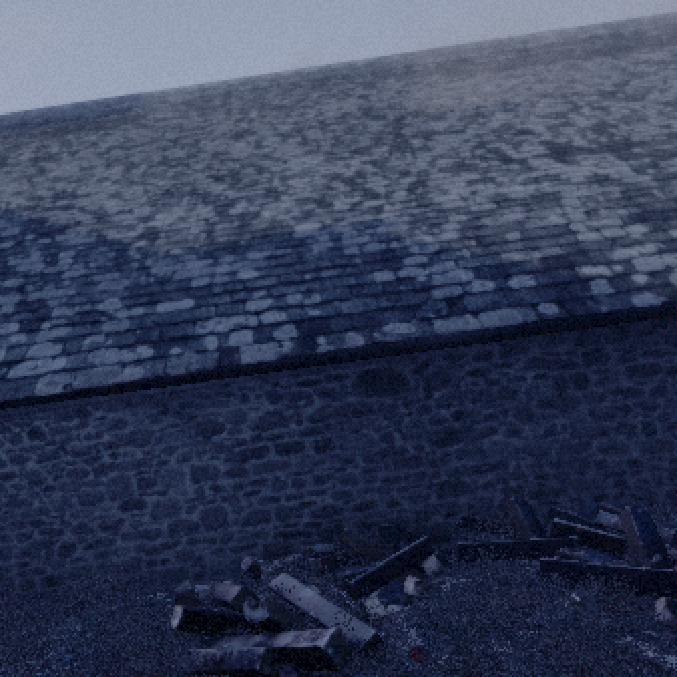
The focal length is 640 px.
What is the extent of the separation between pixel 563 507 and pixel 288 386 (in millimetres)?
3754

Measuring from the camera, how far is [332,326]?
8379 mm

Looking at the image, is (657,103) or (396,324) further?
(657,103)

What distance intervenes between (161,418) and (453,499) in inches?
151

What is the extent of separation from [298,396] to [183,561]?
101 inches

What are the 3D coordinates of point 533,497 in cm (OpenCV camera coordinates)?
(239, 198, 843)

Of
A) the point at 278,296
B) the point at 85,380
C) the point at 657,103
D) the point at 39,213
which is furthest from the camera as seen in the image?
the point at 657,103

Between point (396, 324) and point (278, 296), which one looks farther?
point (278, 296)

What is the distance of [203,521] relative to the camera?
8.16 metres

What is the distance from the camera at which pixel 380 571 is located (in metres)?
7.44

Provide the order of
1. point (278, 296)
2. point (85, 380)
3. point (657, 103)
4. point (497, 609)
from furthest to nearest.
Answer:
point (657, 103), point (278, 296), point (85, 380), point (497, 609)

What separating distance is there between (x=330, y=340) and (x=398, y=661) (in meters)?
3.83

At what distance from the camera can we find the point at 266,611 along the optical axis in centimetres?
574

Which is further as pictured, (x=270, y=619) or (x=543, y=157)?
(x=543, y=157)

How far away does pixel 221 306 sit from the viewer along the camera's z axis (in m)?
8.80

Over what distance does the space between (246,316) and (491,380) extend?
10.8 ft

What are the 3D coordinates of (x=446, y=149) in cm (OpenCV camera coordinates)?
(186, -335, 1153)

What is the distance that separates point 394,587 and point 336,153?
24.7 ft

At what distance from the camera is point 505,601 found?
626cm

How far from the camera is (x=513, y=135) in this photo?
38.6 ft

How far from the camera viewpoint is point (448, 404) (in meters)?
8.35

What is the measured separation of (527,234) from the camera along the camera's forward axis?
31.3 feet

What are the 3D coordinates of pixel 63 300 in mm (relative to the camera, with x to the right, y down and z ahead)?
(-4089, -569, 9105)
